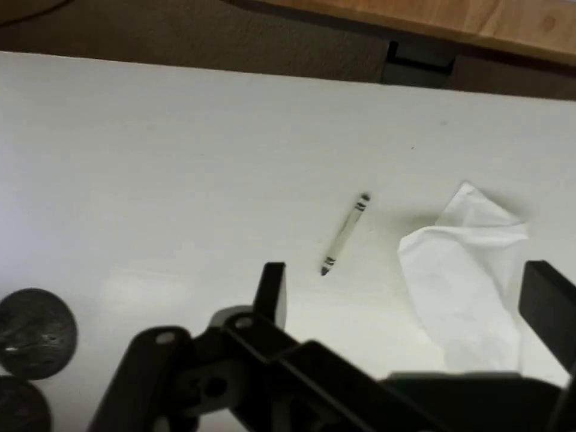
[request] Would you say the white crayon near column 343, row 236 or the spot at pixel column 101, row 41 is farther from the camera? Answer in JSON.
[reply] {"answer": "spot at pixel column 101, row 41"}
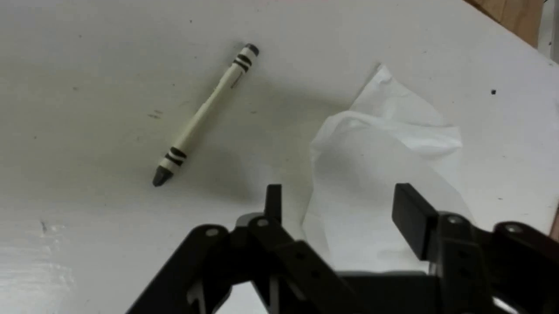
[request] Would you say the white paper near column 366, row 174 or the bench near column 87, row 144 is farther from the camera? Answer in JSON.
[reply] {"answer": "white paper"}
